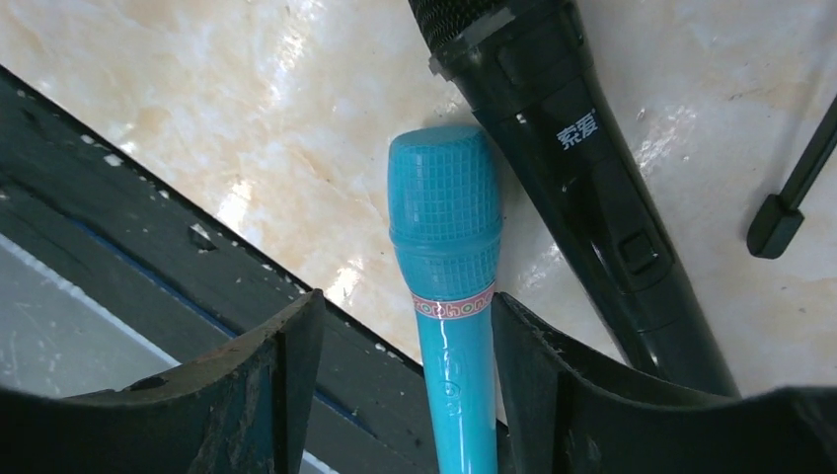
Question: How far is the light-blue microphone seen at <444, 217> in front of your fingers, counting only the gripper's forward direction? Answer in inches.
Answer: 0.9 inches

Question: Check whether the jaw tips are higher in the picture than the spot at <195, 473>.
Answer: Yes

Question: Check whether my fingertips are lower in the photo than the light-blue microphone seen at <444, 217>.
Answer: Yes

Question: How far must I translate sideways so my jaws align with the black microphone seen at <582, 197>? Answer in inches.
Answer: Right by 2.2 inches

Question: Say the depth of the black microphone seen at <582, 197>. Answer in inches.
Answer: 5.4 inches

